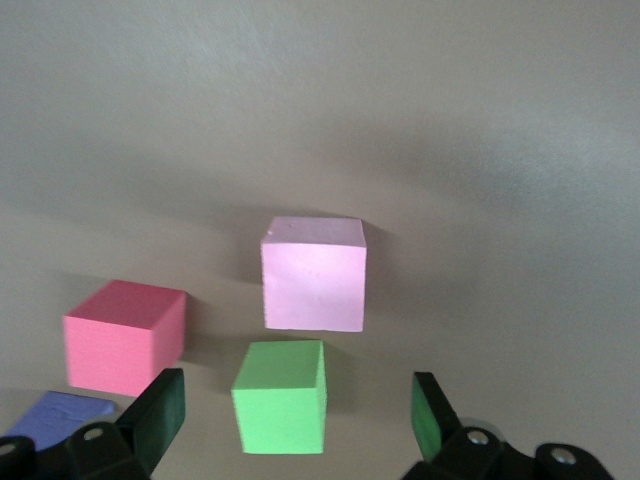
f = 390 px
- Which direction, left or right, should a viewer glance to move from the green block @ (278, 392) over to the purple block @ (58, 414) in this picture?
= left
- If the arm must approach the purple block @ (58, 414) from the side without crossing over the green block @ (278, 392) in the image, should it come from the right or left?
= left
- With y measured upward from the image's bottom edge, is the y of the purple block @ (58, 414) less than the y of the pink block @ (125, 334)?
= yes
